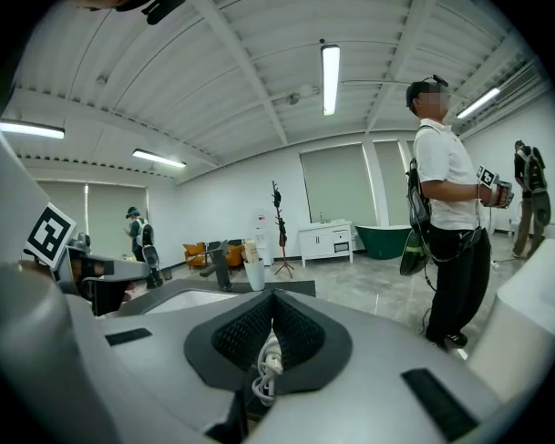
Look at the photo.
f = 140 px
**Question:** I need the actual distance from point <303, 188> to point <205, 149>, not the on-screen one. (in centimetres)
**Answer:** 242.4 cm

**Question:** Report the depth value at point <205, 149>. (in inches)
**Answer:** 105.6 in

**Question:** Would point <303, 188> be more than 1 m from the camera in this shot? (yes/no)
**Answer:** yes

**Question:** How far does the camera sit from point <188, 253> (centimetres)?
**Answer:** 313.2 cm

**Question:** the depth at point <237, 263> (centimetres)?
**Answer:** 281.4 cm

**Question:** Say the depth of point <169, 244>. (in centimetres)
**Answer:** 339.4 cm

